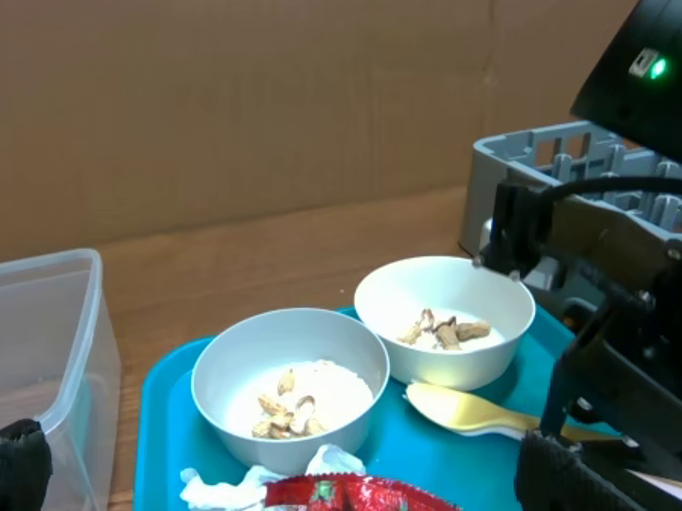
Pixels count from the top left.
Input: Which horizontal and vertical shift centers the end effector on the red wrapper near [332, 508]? Round it.
Output: Right: 2 cm, then down: 10 cm.
Input: Could you work out how far sideways the hand needs to shift to line up with the small white bowl near [440, 284]? Round it.
Output: Right: 13 cm.
Input: If the end effector travels 20 cm straight along where it's pointed, does it stop short of the small white bowl near [440, 284]? Yes or no?
Output: Yes.
